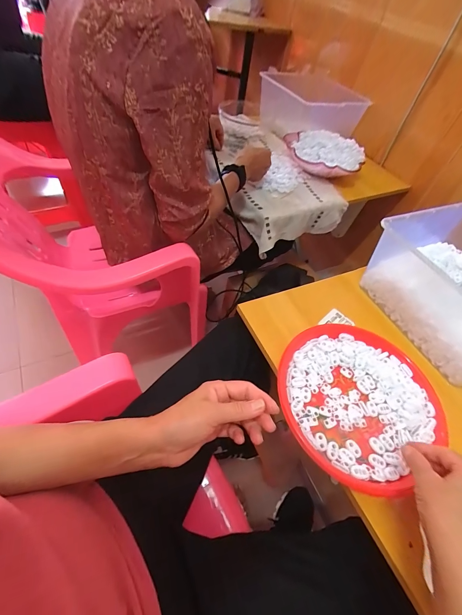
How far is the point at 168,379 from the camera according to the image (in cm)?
49.9

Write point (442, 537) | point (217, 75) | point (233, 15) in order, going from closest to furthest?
point (442, 537), point (233, 15), point (217, 75)

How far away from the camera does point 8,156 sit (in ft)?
2.085

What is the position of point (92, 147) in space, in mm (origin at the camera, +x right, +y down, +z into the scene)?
(-213, -247, 436)

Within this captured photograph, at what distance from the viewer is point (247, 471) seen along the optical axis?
76.2cm

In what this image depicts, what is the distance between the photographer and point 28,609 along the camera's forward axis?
0.607 feet

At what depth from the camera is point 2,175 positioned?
0.616 m

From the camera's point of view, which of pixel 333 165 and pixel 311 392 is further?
pixel 333 165

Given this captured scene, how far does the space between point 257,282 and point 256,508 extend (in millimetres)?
629

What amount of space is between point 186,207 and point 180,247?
8.7 centimetres

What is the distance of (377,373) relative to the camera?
1.448ft

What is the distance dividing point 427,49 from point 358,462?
105.7cm

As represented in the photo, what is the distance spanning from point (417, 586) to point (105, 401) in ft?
1.368

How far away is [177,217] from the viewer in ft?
1.712

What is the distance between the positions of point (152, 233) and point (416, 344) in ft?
1.745

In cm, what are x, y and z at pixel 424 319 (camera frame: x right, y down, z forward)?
(32.5, 2.0, 47.6)

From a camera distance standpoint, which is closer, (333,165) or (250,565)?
(250,565)

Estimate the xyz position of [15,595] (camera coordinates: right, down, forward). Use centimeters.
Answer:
(-14.1, 18.9, 18.6)

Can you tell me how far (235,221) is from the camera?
74.1 cm

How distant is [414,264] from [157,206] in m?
0.473

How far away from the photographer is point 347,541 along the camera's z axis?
1.283 feet

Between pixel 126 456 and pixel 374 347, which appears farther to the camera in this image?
pixel 374 347

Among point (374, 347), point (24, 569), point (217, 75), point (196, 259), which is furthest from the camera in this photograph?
point (217, 75)
